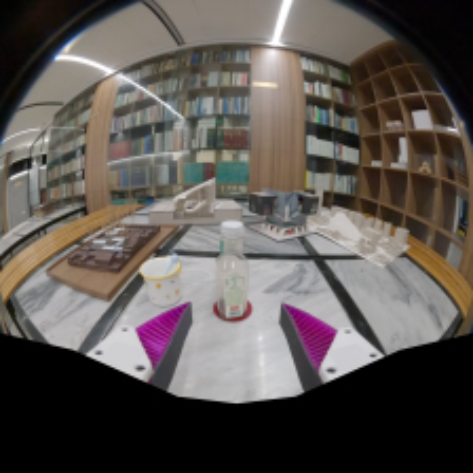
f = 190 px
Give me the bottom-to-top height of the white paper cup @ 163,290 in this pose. 0.09 metres
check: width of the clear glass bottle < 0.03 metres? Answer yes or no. No
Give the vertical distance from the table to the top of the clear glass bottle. 0.21 metres
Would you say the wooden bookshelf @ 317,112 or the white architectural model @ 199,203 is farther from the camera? The wooden bookshelf
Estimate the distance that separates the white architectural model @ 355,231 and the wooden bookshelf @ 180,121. 2.45 metres
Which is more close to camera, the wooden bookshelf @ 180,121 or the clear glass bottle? The clear glass bottle
